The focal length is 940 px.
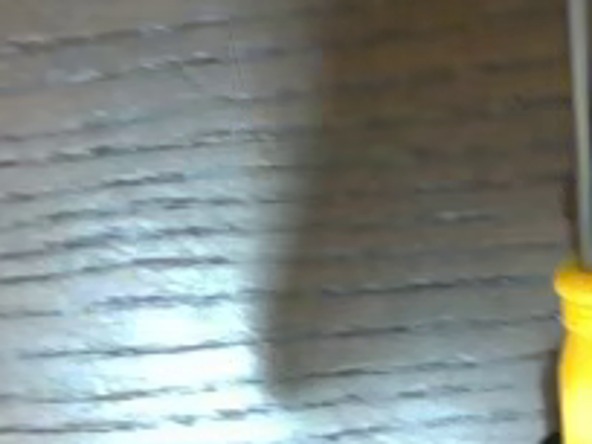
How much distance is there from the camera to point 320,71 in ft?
0.347

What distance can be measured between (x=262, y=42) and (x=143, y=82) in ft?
0.047

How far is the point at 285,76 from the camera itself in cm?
10.7

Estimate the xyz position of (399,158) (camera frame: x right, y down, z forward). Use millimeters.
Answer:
(12, -7, 107)

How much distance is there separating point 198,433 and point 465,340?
3.8 cm

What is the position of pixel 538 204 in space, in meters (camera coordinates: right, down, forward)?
(0.028, -0.002, 0.105)

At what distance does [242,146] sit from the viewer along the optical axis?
11.1 centimetres

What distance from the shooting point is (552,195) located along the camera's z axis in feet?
0.343

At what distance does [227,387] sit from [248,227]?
0.022m

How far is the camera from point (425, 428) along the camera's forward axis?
0.118m

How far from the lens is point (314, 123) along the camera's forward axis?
0.108 m

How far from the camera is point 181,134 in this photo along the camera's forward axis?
11.2cm

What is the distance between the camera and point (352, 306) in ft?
0.376

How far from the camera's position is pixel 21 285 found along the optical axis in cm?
12.3

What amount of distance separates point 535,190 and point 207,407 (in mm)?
51

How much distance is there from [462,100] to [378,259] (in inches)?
0.84

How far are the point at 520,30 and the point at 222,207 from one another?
4.0 cm

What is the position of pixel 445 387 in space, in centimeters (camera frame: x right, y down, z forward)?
(1.9, 2.1, 11.6)
